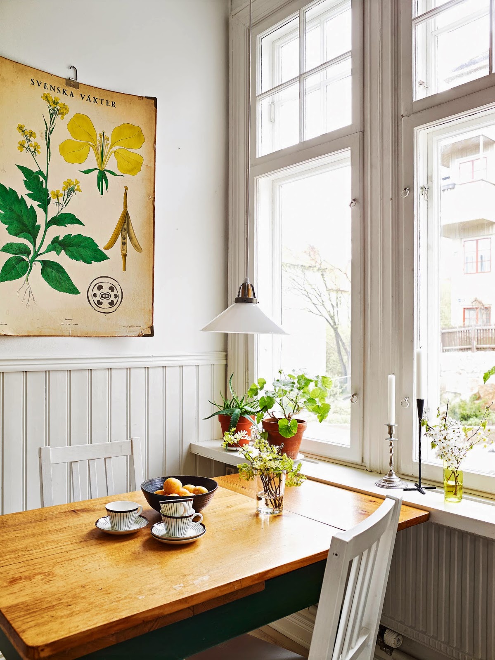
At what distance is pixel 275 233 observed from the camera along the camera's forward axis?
2730 millimetres

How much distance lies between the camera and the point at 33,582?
1.20m

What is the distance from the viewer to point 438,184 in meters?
1.97

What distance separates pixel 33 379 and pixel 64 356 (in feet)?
0.51

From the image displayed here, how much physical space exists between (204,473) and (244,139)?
1.74 m

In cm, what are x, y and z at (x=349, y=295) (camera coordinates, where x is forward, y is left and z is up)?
(231, -44, 15)

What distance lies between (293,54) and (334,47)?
1.00 feet

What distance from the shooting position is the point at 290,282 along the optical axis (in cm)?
265

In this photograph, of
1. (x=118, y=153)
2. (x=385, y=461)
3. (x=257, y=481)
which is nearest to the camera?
(x=257, y=481)

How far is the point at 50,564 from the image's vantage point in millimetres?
1304

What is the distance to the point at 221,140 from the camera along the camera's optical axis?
112 inches

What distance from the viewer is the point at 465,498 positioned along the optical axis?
1764mm

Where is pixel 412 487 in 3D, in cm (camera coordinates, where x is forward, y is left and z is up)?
(186, -57, -55)

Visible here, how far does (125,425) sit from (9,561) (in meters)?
1.13

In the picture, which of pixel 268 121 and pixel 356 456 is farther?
pixel 268 121

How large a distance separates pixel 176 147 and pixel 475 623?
2343 millimetres

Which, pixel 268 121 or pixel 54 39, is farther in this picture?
pixel 268 121

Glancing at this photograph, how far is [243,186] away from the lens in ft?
9.11

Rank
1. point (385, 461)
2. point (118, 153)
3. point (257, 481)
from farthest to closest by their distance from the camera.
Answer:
1. point (118, 153)
2. point (385, 461)
3. point (257, 481)

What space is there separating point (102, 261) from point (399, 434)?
4.76 feet

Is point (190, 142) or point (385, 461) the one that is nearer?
point (385, 461)

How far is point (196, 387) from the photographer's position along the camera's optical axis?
2.70 metres

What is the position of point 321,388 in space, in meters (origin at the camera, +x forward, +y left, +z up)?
(2.24, -0.31, -0.25)
